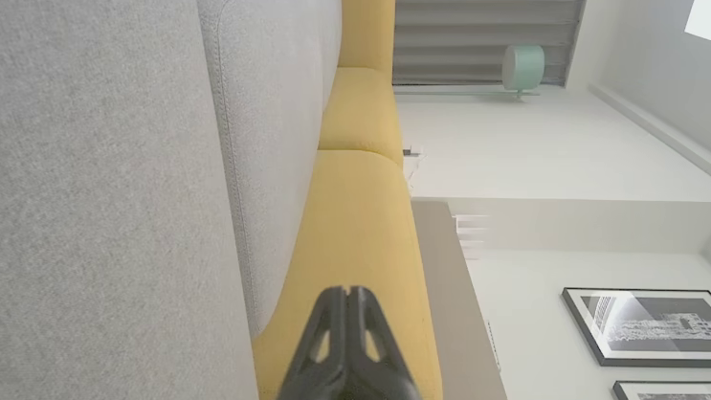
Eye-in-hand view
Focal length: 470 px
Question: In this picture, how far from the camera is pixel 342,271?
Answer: Depth: 107.2 centimeters.

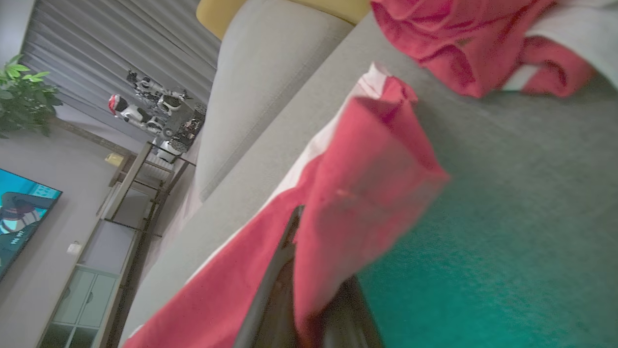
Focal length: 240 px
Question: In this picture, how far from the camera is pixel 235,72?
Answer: Depth: 79.1 centimeters.

